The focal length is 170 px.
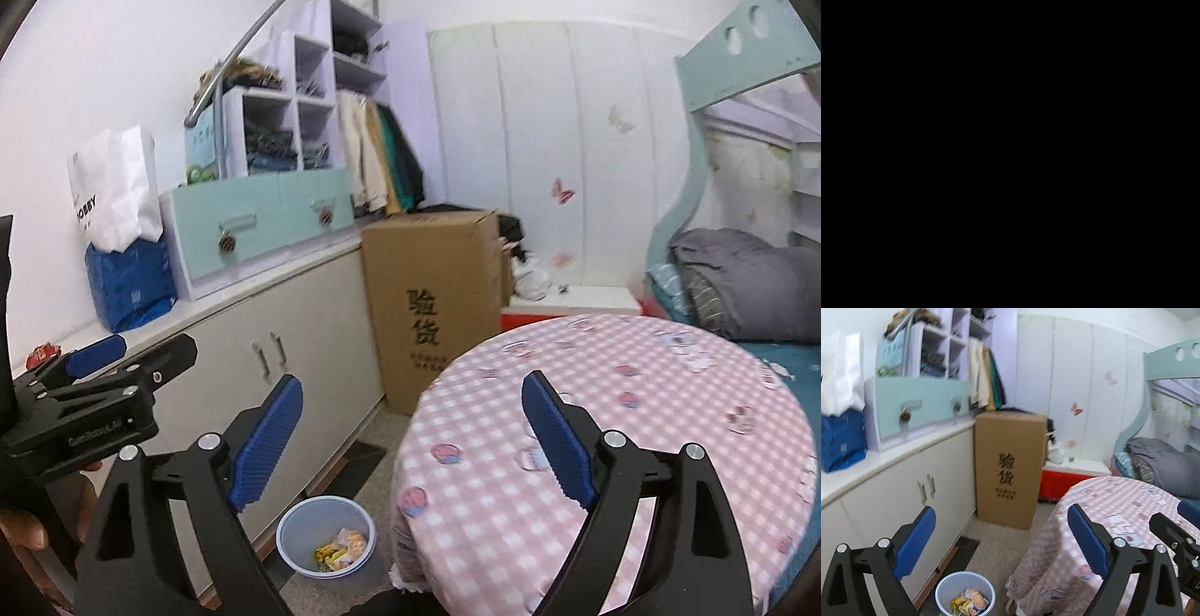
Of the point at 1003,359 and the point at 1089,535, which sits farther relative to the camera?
the point at 1003,359

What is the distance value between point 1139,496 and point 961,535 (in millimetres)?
1132

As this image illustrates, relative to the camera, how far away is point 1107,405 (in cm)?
142.1

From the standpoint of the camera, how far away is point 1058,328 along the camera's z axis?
1.236 meters

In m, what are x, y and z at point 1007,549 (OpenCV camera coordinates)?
(-0.015, 0.598, 1.061)

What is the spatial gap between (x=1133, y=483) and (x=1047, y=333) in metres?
1.533

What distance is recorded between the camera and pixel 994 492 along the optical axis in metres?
1.190

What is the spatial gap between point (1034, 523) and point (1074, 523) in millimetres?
1313

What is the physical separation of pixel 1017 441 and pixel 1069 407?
0.841 m

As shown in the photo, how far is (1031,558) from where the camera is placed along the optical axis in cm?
47.9

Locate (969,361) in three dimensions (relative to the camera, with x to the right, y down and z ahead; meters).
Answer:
(-0.279, -0.704, 1.021)

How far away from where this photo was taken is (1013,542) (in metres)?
1.127

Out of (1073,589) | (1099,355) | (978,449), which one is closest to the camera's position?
(1073,589)

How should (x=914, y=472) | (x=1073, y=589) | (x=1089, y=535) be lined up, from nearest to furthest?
(x=1089, y=535) → (x=1073, y=589) → (x=914, y=472)

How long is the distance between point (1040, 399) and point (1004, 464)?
0.839m

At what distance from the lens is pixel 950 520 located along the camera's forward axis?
920 mm

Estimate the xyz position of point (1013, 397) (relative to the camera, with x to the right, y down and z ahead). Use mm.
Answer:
(30, -616, 1547)

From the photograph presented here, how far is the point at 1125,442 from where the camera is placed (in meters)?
1.464

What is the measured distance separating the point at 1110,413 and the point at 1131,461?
0.517 meters

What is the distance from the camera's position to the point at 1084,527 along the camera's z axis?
0.087 m

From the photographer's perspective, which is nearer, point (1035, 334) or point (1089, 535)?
point (1089, 535)

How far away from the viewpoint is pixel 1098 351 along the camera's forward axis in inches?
48.88
